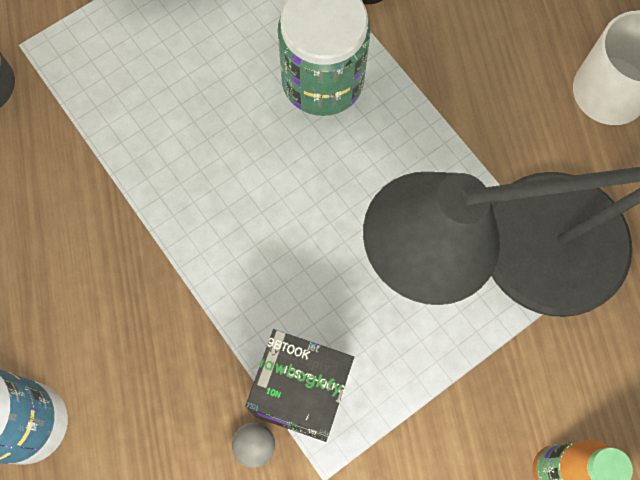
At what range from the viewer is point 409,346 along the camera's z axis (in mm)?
781

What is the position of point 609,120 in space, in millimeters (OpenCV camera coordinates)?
(304, -126, 841)

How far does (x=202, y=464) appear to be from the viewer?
0.748 meters

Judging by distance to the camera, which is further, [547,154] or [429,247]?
[547,154]

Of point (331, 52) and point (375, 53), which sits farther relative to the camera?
point (375, 53)

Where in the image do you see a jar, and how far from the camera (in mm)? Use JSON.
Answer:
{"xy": [323, 53], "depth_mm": 735}

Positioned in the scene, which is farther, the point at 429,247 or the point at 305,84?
the point at 305,84

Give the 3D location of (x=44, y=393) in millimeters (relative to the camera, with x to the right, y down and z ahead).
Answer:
(-246, 137, 714)

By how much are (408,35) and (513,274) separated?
0.290m

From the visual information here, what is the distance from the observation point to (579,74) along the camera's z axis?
2.764 ft

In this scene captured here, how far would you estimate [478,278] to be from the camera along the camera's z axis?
2.121ft

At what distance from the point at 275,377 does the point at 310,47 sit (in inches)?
11.94

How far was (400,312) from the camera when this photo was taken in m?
0.790

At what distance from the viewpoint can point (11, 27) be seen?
87.8 cm

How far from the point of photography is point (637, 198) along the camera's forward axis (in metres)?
0.691

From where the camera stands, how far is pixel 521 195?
59.5 cm

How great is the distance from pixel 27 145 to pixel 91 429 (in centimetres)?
30.3

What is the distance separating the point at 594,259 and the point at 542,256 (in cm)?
5.1
